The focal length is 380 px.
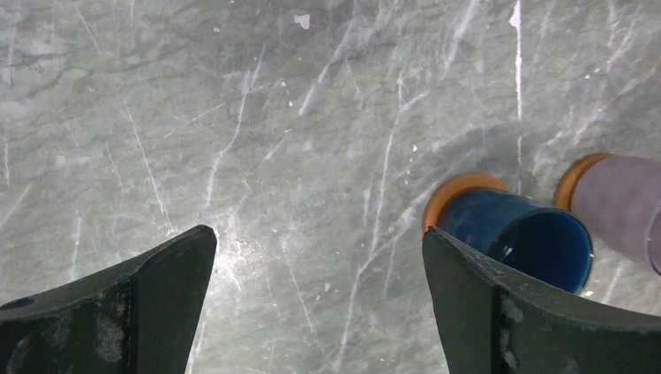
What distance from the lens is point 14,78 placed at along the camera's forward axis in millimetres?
259

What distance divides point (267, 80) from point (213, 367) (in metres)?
0.255

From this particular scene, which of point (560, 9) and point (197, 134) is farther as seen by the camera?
point (560, 9)

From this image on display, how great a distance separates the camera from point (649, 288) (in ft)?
1.373

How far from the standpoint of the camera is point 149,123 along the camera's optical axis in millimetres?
282

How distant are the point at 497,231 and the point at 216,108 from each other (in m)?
0.222

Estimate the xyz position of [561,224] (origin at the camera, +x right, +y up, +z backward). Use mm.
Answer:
(171, -28, -279)

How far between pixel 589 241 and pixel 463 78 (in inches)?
6.18

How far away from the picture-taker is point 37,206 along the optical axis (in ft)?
0.923

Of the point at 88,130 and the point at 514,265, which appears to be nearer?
the point at 88,130

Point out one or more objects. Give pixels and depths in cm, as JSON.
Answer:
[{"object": "brown coaster", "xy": [453, 194], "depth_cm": 33.6}, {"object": "navy mug", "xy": [523, 238], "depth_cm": 32.1}, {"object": "mauve mug", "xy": [638, 220], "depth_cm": 28.6}]

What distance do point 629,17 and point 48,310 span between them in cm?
44.7

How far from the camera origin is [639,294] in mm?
417

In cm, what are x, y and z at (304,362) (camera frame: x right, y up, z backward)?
(-2.4, -16.5, -35.8)

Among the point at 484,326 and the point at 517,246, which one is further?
the point at 517,246

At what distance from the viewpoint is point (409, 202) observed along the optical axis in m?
0.337

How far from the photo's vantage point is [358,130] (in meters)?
0.313

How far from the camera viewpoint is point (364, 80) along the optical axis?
30.3 centimetres
